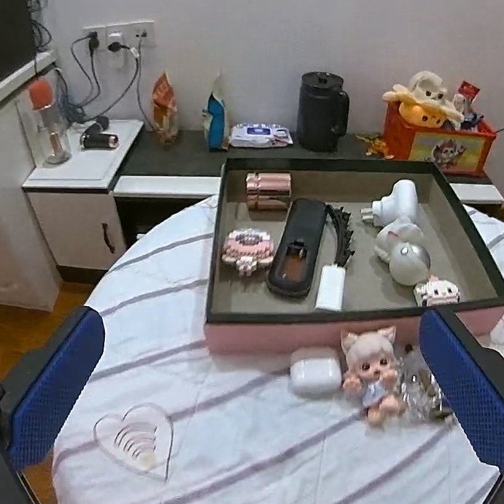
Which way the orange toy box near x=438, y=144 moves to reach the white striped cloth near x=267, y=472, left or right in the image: left.
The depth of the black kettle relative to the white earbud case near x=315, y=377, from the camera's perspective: farther.
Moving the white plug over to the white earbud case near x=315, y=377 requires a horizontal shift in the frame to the left.
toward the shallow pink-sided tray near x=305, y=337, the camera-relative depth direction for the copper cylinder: closer
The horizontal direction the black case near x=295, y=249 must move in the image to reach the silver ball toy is right.
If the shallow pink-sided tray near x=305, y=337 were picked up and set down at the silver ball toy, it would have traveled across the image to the right.
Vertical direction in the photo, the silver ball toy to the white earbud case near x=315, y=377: down.
